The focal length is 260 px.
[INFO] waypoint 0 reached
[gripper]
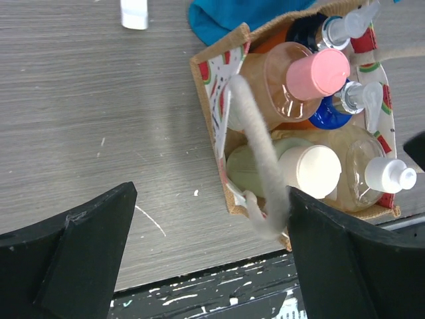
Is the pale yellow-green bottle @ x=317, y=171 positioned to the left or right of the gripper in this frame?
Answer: right
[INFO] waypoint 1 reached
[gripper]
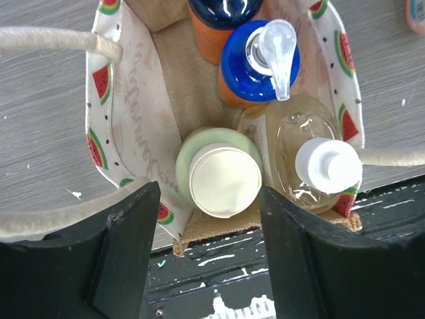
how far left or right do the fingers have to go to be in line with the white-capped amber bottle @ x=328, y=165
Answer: 6.3 cm right
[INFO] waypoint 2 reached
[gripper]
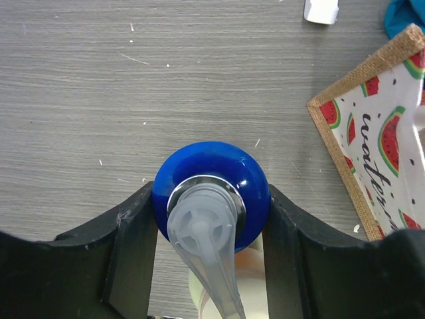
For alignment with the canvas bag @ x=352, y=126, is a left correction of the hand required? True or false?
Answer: false
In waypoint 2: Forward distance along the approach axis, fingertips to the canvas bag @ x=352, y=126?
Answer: 7.4 cm
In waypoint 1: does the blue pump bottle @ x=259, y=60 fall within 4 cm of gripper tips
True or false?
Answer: false
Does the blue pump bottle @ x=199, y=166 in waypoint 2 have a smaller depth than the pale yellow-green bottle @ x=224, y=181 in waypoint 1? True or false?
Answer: true
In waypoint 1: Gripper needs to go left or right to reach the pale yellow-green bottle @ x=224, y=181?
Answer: right
